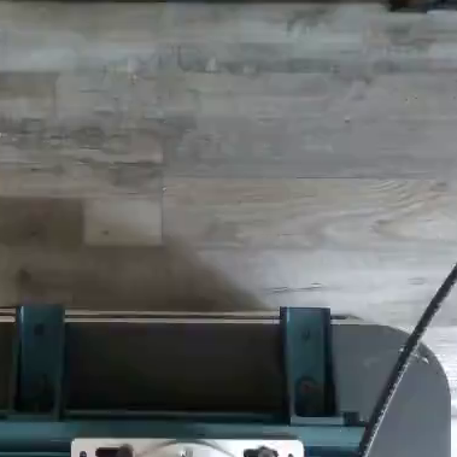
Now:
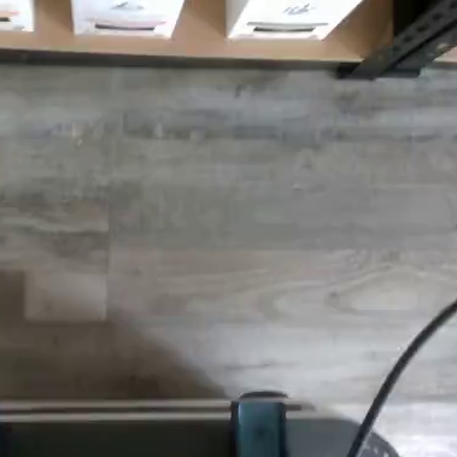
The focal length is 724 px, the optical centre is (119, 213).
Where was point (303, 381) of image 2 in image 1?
[349, 303]
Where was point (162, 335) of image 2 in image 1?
[213, 260]
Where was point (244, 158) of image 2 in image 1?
[295, 90]
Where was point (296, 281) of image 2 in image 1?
[343, 210]
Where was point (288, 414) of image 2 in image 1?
[334, 321]
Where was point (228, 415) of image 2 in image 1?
[277, 321]
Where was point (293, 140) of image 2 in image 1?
[344, 72]
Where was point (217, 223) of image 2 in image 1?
[268, 154]
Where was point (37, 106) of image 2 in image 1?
[95, 42]
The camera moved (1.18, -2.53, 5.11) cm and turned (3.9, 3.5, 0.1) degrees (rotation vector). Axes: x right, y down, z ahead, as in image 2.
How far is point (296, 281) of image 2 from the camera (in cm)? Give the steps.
In image 1: (343, 210)
Lens distortion: small
With the camera's turn undone = (343, 210) rotated by (-3.9, -3.5, -0.1) degrees = (296, 259)
Parallax in y = 259 − 281 = -22 px
Pixels from centre = 259 − 213 = 46 px
Depth = (focal length × move down − pixels from centre × move ahead) ÷ parallax = (724 × (-2.53) − 46 × 5.11) ÷ (-22) = (-1831.72 − 235.06) ÷ (-22) = -2066.78 ÷ (-22) = 93.9 cm
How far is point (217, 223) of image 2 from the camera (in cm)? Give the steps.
In image 1: (268, 154)
Lens distortion: small
With the camera's turn undone = (268, 154) rotated by (-3.9, -3.5, -0.1) degrees = (222, 204)
Parallax in y = 204 − 223 = -19 px
Pixels from centre = 204 − 213 = -9 px
Depth = (focal length × move down − pixels from centre × move ahead) ÷ parallax = (724 × (-2.53) − (-9) × 5.11) ÷ (-19) = (-1831.72 − (-45.99)) ÷ (-19) = -1785.73 ÷ (-19) = 94.0 cm
